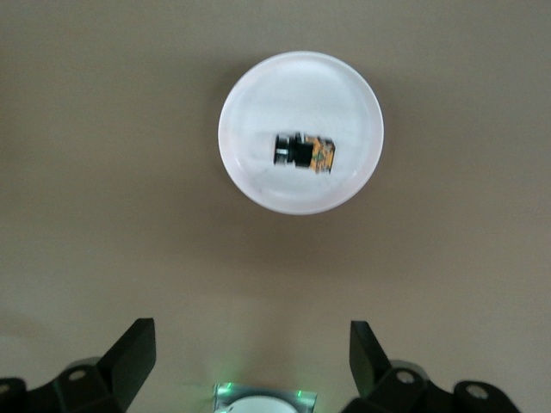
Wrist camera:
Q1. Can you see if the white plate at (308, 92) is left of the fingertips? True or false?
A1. False

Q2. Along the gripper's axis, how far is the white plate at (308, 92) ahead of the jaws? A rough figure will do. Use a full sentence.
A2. Looking down the gripper's axis, the fingertips are behind the white plate at (308, 92) by 22 centimetres.

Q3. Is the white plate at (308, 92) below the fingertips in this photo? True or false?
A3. False.

